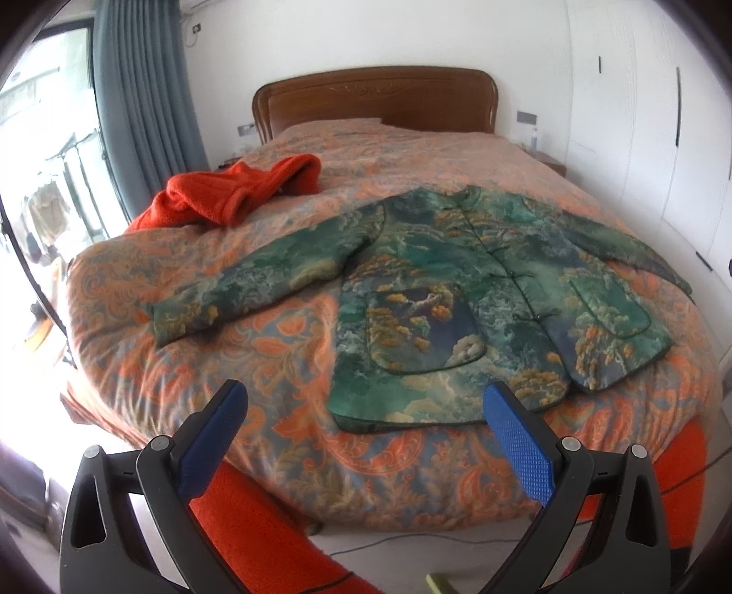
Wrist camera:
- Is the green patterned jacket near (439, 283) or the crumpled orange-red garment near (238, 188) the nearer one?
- the green patterned jacket
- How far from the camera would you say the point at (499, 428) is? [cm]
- 9.6 centimetres
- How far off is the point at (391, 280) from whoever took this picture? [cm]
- 41.3 centimetres
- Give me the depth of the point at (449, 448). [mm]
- 250 millimetres
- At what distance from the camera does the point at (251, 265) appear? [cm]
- 48.6 centimetres
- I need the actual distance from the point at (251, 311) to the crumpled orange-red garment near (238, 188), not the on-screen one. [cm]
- 44.9 centimetres
